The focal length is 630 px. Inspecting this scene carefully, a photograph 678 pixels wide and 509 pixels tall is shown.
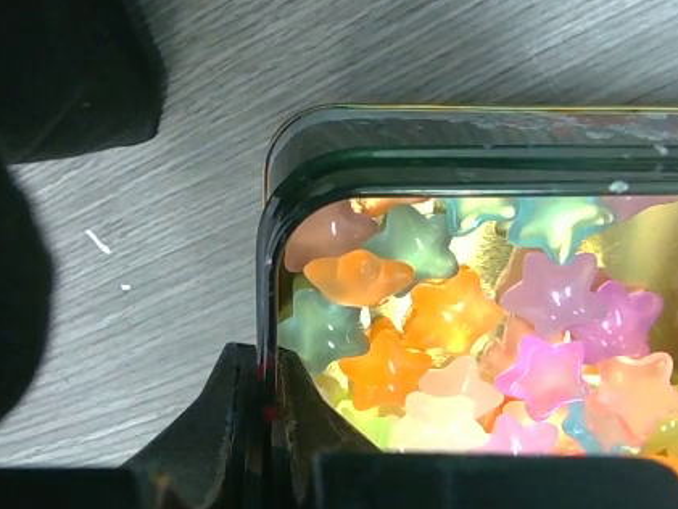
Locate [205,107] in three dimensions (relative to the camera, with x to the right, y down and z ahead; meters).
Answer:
(-0.040, -0.043, 0.185)

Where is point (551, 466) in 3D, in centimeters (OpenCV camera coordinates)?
(1.1, 1.1, 3.5)

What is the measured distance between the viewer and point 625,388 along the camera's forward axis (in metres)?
0.172

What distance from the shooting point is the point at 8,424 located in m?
0.242

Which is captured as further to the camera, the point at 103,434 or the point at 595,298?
the point at 103,434

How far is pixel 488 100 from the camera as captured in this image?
0.171 metres

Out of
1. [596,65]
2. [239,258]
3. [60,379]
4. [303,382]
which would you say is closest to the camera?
[303,382]

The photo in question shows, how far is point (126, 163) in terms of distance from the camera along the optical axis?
0.196 m

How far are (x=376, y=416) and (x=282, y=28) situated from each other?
109mm

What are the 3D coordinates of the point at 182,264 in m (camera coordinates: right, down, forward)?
(-0.051, 0.003, 0.204)

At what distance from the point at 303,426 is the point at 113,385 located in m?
0.157

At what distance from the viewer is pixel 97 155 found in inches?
7.74

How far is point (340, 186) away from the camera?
121 millimetres

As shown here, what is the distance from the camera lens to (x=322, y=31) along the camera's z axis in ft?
0.567

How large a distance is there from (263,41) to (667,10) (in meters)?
0.100

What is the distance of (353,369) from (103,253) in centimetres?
9.8

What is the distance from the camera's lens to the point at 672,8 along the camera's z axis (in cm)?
15.8

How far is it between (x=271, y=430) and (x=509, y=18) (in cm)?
12.3

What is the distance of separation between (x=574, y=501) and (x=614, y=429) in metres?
0.156

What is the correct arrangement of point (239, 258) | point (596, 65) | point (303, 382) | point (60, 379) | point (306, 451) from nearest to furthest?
point (306, 451) < point (303, 382) < point (596, 65) < point (239, 258) < point (60, 379)

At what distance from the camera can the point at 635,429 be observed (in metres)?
0.173

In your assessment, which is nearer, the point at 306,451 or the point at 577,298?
the point at 306,451
